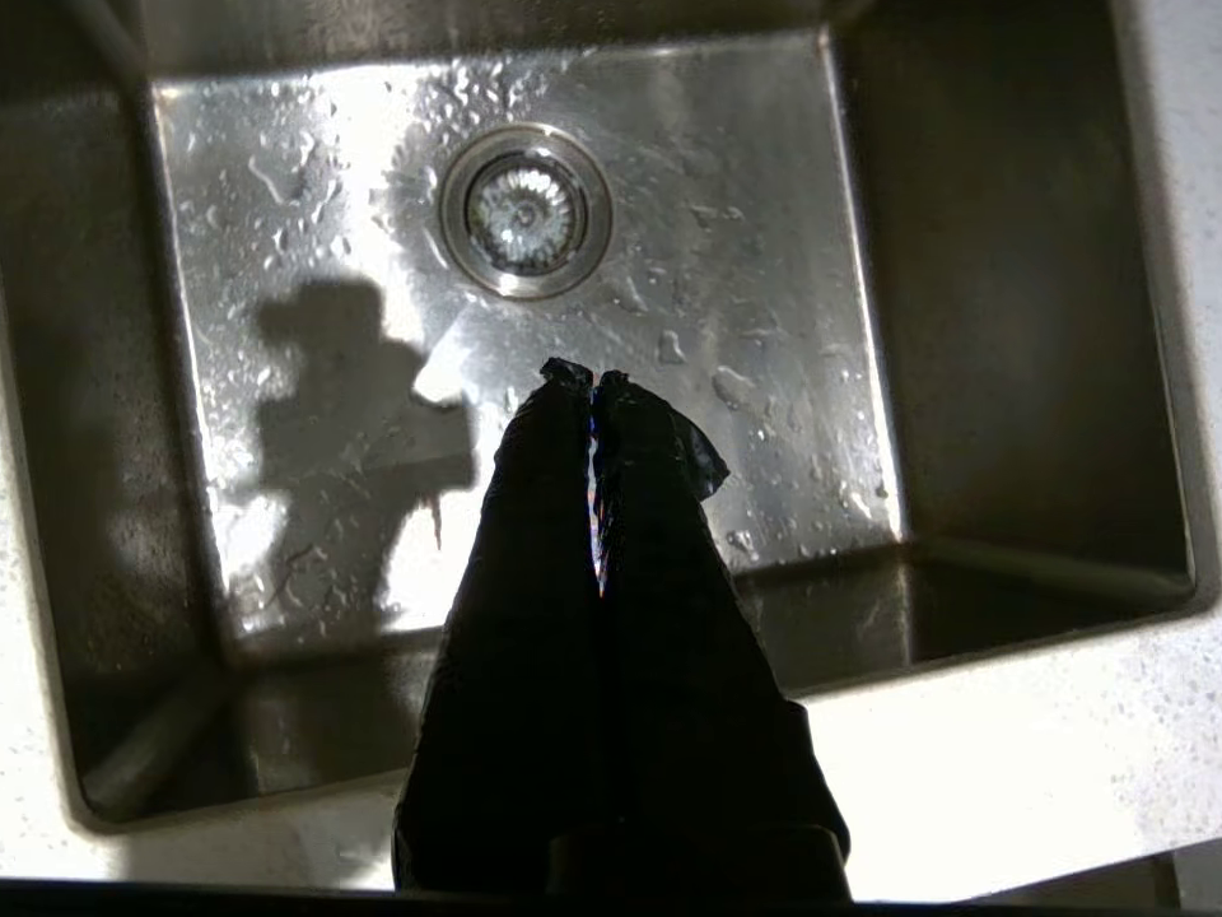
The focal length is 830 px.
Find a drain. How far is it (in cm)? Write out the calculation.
Pixel: (522, 189)
Opposite edges: (525, 125), (525, 297)
Size in pixels = 297 - 125 = 172 px
True size ~ 11.3 cm
Distance = focal length * true size / size in pixels = 830 * 11.3 / 172 = 54.5 cm
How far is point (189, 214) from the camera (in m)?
0.529
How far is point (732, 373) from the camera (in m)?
0.561
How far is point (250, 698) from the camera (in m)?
0.482
